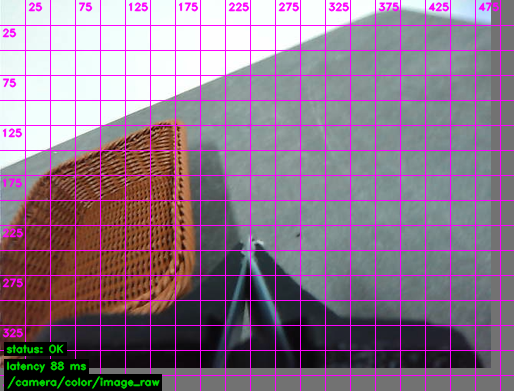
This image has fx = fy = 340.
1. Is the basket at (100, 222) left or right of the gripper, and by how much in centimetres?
left 17.3
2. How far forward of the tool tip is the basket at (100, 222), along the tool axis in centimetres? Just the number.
24.1
